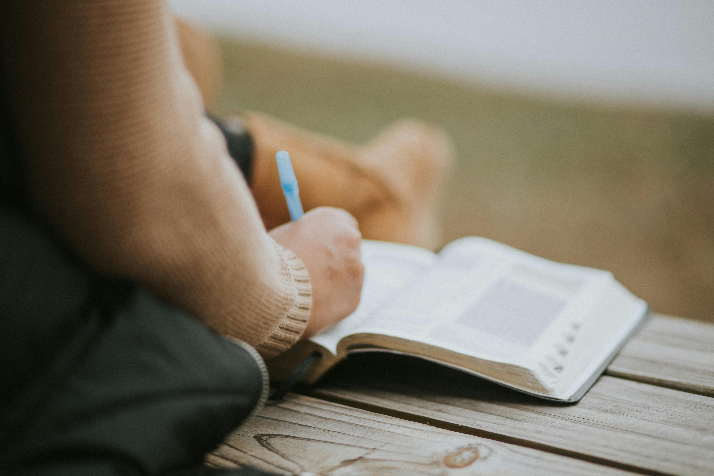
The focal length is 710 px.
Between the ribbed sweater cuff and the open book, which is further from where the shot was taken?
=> open book
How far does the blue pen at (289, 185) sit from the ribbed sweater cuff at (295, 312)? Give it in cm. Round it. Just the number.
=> 12
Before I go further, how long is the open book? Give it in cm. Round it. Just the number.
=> 32
